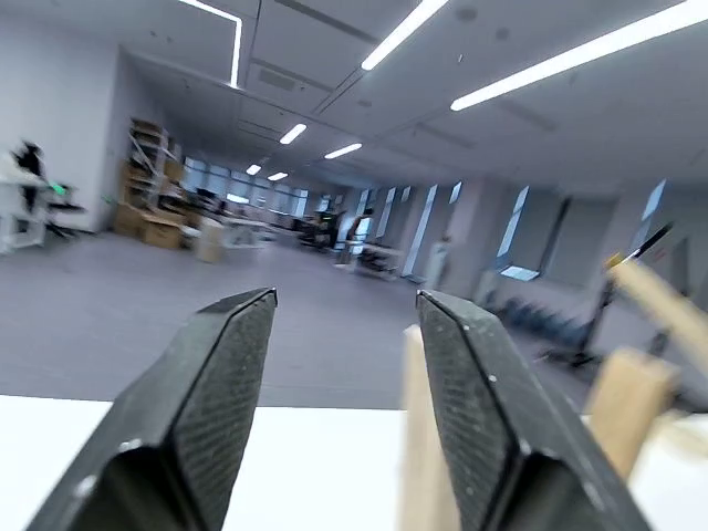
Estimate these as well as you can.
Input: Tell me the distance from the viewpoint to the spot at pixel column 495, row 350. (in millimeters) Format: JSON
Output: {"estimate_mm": 64}
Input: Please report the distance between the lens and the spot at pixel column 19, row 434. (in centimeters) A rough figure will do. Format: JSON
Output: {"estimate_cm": 32}
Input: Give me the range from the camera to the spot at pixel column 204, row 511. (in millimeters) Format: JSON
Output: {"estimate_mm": 59}
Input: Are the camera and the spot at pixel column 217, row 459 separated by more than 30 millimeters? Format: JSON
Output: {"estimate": true}
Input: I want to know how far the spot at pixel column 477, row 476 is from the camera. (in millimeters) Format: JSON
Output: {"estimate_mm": 60}
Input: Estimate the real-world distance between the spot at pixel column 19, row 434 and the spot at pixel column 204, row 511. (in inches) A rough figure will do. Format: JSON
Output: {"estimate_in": 16}
